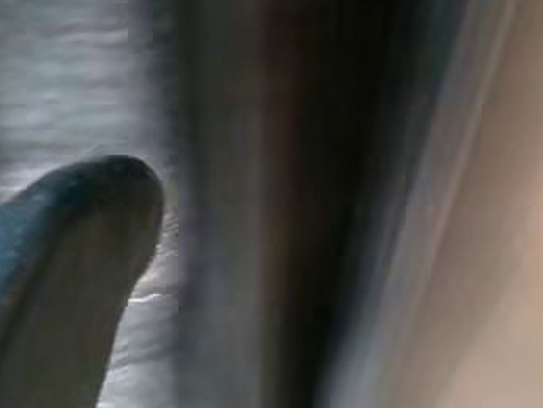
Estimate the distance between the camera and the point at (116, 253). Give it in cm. Measured from the camera, the point at (116, 253) is 8.6 cm away.
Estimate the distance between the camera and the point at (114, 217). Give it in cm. Measured from the camera, the point at (114, 217) is 8.5 cm away.
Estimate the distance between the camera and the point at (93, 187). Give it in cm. Measured from the camera, the point at (93, 187) is 8.2 cm away.
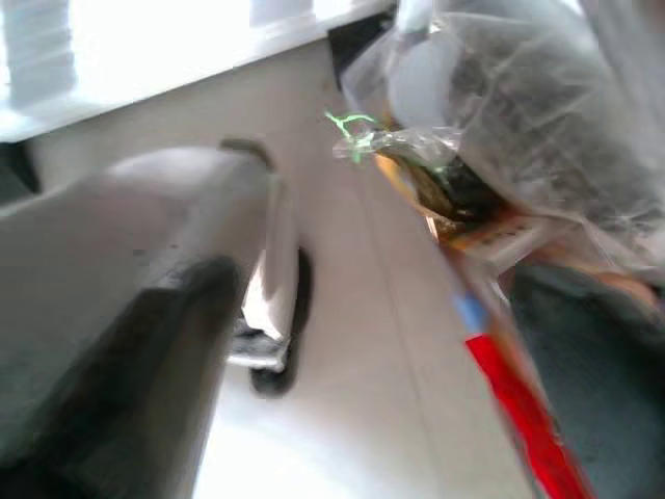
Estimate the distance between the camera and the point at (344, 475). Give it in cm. Measured from the camera, the point at (344, 475) is 60.2 cm away.
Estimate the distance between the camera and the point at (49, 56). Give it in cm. Measured from the camera, the point at (49, 56) is 45.8 cm away.
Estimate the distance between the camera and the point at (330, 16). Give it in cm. Measured from the camera, the point at (330, 16) is 49.6 cm away.
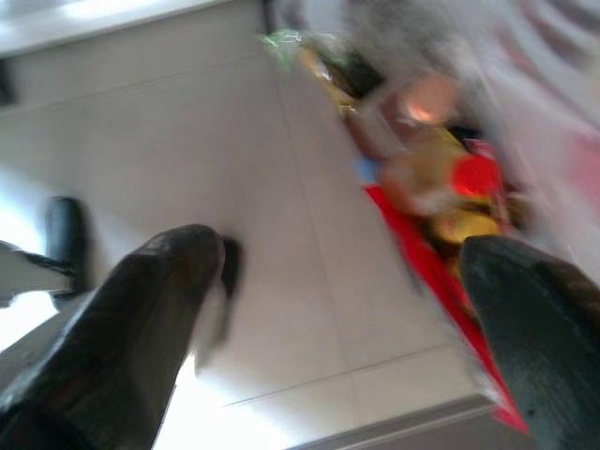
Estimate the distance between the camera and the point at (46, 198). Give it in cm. Measured from the camera, the point at (46, 198) is 66.6 cm away.
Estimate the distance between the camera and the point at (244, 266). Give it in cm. Measured from the camera, the point at (244, 266) is 68.6 cm away.
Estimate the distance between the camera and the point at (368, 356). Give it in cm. Measured from the camera, the point at (368, 356) is 69.5 cm away.
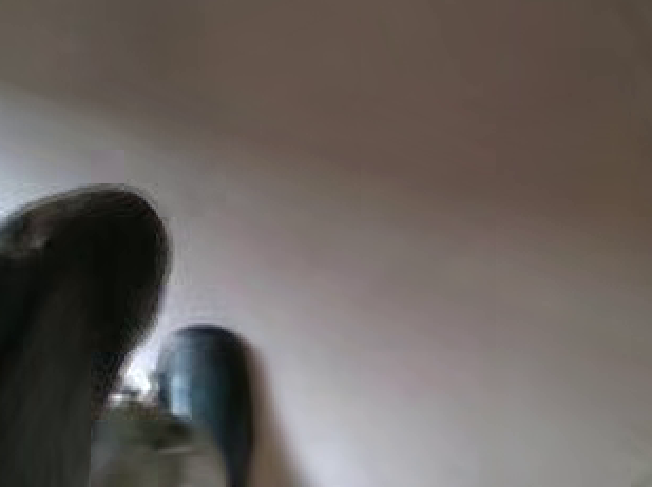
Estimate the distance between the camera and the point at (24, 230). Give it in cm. Measured from the camera, the point at (24, 230) is 7.9 cm away.
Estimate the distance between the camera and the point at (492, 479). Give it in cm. Measured from the camera, the point at (492, 479) is 64.5 cm away.
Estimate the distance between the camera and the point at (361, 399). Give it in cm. Measured from the camera, the point at (361, 399) is 64.7 cm away.
